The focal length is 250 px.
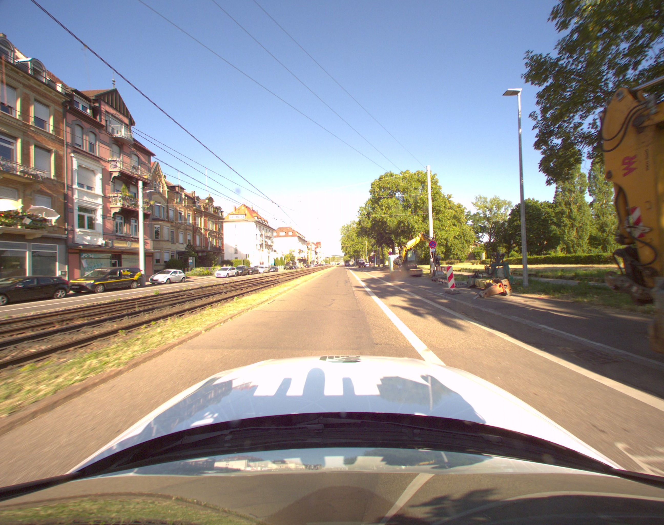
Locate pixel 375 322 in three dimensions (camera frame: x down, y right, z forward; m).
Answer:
(1.58, 1.01, 6.46)

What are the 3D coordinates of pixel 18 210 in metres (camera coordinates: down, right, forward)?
(-3.20, -20.53, 16.01)

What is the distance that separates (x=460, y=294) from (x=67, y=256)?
2898 centimetres

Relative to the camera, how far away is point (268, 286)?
17.1m

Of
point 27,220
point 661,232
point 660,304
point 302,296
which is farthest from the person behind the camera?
point 27,220

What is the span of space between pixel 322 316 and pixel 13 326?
867 cm

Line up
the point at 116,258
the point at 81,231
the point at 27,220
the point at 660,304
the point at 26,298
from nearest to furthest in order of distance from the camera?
the point at 660,304 < the point at 26,298 < the point at 27,220 < the point at 81,231 < the point at 116,258

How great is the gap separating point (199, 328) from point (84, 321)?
4.48 m

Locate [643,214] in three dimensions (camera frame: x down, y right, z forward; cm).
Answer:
(-83, 557, 451)

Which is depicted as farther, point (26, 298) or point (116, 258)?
point (116, 258)

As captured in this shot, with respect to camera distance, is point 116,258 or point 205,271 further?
point 205,271

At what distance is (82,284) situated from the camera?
56.9 feet

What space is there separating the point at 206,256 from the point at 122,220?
20.0 meters

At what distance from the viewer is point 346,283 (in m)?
18.8

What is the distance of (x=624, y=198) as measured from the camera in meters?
4.81

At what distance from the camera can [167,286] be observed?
76.9 ft

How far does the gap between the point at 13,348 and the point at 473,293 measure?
45.6 feet

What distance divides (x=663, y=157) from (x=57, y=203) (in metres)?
32.1

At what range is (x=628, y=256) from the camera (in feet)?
15.9

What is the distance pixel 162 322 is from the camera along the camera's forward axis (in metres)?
6.72

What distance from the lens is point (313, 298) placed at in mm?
11033

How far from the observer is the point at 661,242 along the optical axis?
438 cm

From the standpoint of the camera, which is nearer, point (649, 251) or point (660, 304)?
point (660, 304)
